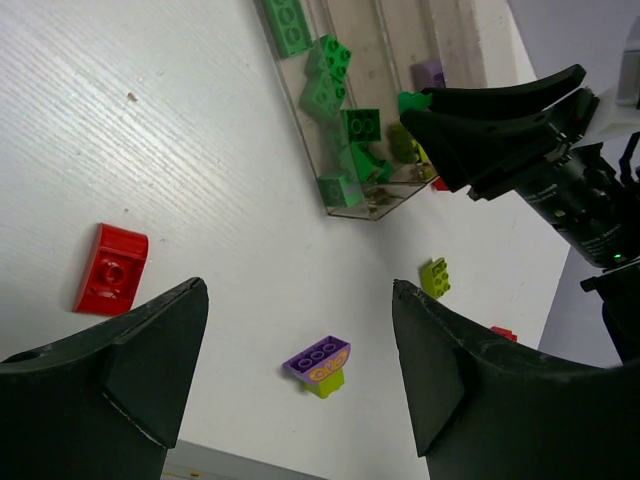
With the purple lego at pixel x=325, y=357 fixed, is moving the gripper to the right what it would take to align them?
yes
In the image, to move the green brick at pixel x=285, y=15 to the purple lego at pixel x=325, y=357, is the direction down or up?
down
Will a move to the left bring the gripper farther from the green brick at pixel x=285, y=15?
no
